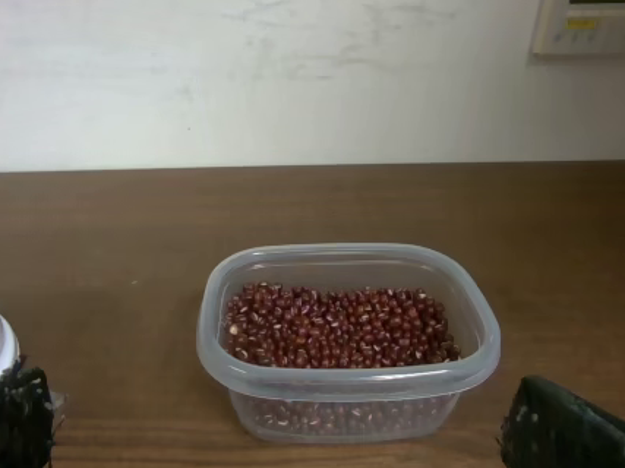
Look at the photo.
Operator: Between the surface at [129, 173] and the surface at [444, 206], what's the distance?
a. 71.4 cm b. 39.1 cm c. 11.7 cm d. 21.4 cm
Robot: b. 39.1 cm
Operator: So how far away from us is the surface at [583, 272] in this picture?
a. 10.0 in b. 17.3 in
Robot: b. 17.3 in
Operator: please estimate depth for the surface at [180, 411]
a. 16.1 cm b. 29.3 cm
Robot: b. 29.3 cm
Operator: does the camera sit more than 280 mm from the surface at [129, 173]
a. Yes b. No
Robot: a. Yes
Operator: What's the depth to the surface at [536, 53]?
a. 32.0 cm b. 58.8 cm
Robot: b. 58.8 cm
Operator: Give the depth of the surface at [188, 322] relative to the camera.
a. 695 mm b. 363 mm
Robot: b. 363 mm
